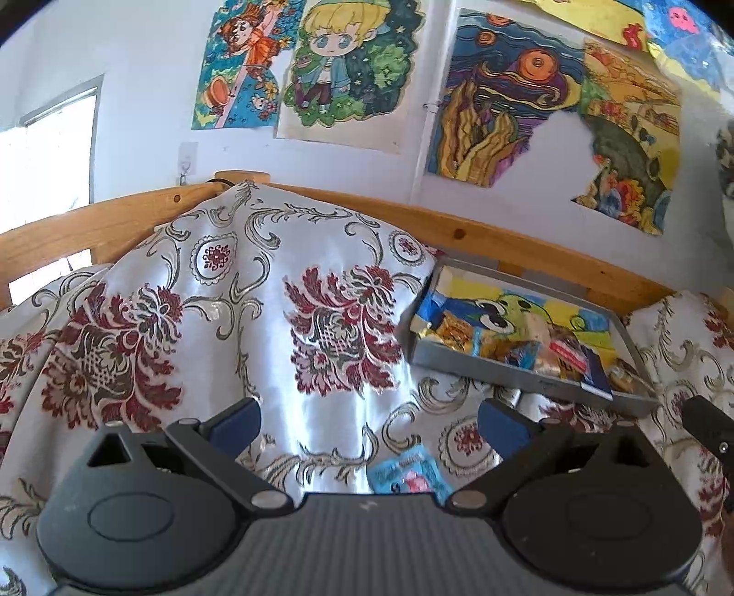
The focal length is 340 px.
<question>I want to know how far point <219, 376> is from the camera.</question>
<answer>315 mm</answer>
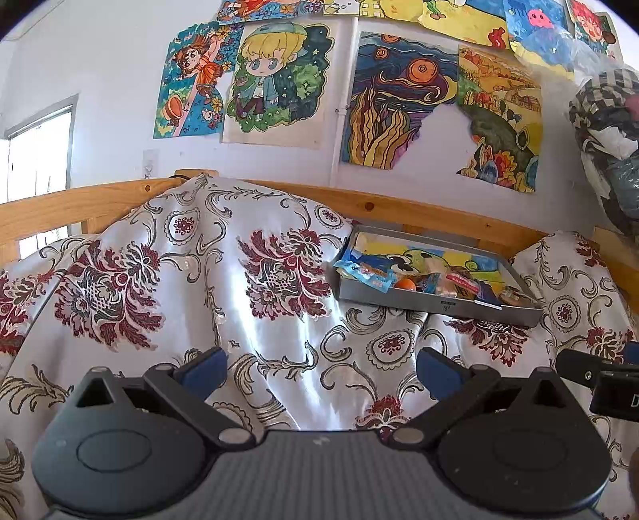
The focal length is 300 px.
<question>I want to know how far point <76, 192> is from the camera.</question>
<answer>340 mm</answer>
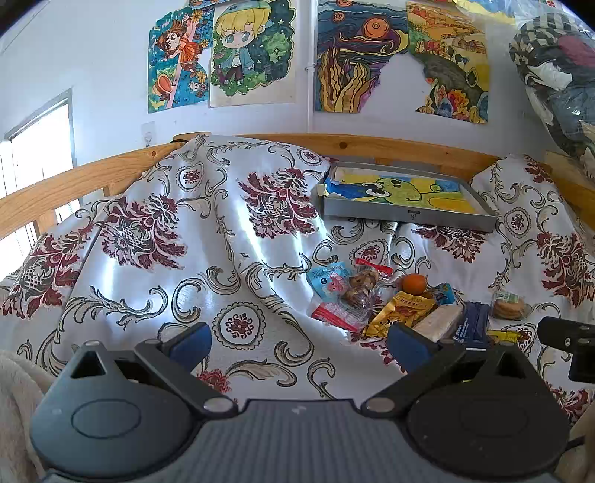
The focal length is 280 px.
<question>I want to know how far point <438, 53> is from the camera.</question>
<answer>555 mm</answer>
